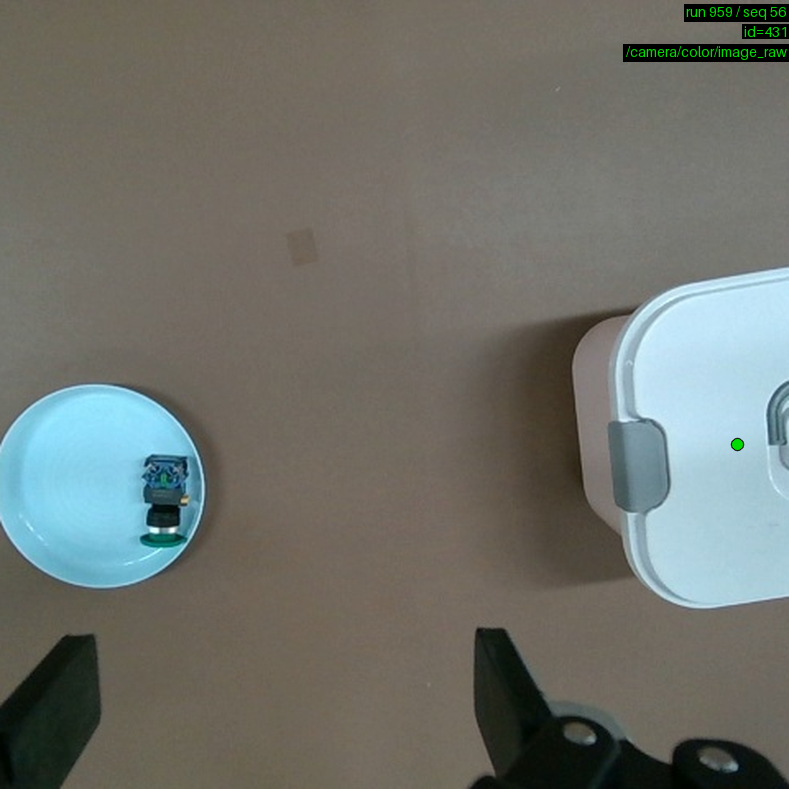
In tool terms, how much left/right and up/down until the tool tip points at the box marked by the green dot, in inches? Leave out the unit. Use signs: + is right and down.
(+11.7, -0.3)
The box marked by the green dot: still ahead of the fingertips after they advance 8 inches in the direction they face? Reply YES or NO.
YES
